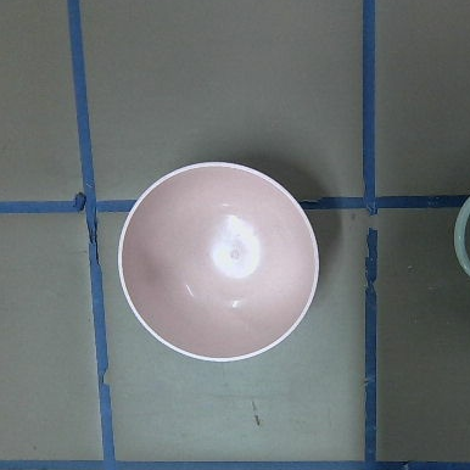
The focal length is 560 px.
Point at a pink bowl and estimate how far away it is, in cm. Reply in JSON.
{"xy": [219, 253], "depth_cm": 48.8}
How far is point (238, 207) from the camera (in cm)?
47.6
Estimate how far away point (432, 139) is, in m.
0.48
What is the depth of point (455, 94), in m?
0.47
